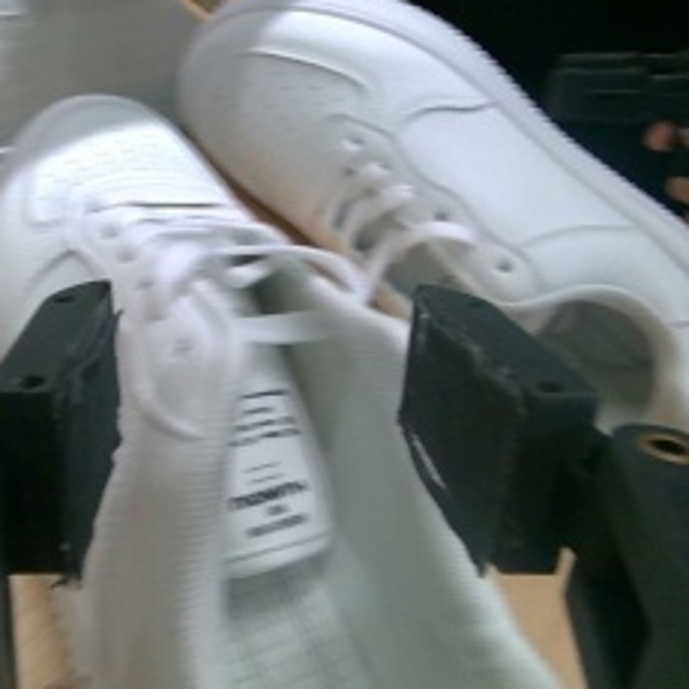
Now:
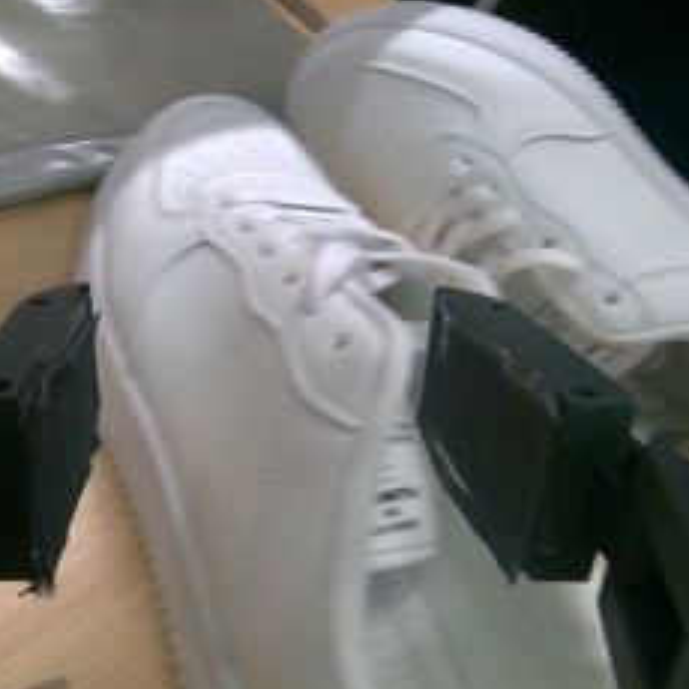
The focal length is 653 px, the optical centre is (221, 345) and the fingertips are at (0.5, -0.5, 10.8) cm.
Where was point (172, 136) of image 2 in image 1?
[45, 142]
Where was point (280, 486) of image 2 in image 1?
[133, 501]
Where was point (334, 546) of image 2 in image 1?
[179, 561]
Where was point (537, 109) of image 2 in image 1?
[421, 82]
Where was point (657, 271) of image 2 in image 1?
[547, 234]
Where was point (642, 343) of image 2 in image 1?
[540, 307]
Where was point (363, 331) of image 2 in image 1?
[202, 334]
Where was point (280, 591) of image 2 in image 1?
[139, 611]
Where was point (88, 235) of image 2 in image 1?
out of view
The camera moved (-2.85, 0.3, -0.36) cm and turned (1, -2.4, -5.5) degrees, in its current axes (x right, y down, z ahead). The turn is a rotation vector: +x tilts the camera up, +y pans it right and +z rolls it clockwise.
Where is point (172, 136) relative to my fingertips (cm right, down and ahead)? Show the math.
In image 1: (45, 142)
Lens distortion: small
Without the rotation = (45, 142) rotated by (-1, 2.4, 5.5) degrees = (94, 142)
Parallax in x = 94 − 172 = -78 px
Pixels from centre = 94 − 221 = -127 px
Depth = (focal length × move right − pixels from centre × move ahead) / parallax = (653 × (-2.85) − (-127) × (-0.36)) / (-78) = (-1861.05 − 45.72) / (-78) = -1906.77 / (-78) = 24.4 cm
Right of the camera = (x − centre x) × depth / focal length = (172 − 221) × 24.4 / 653 = -1.8 cm
Down from the camera = (y − centre y) × depth / focal length = (136 − 345) × 24.4 / 653 = -7.8 cm
From the fingertips = (right, down, depth) − fingertips = (-1.8, -7.8, 24.4) − (0.5, -0.5, 10.8) = (-2.3, -7.3, 13.6) cm
Would closing now pinch that exact spot? no
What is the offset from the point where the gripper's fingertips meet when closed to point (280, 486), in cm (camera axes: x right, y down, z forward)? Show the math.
In image 1: (133, 501)
Lens distortion: small
Without the rotation = (133, 501) rotated by (-1, 2.4, 5.5) degrees = (145, 504)
Parallax in x = 145 − 280 = -135 px
Pixels from centre = 145 − 221 = -76 px
Depth = (focal length × move right − pixels from centre × move ahead) / parallax = (653 × (-2.85) − (-76) × (-0.36)) / (-135) = (-1861.05 − 27.36) / (-135) = -1888.41 / (-135) = 14.0 cm
Right of the camera = (x − centre x) × depth / focal length = (280 − 221) × 14.0 / 653 = 1.3 cm
Down from the camera = (y − centre y) × depth / focal length = (486 − 345) × 14.0 / 653 = 3.0 cm
From the fingertips = (right, down, depth) − fingertips = (1.3, 3.0, 14.0) − (0.5, -0.5, 10.8) = (0.8, 3.5, 3.2) cm
Would closing now pinch that exact spot? no
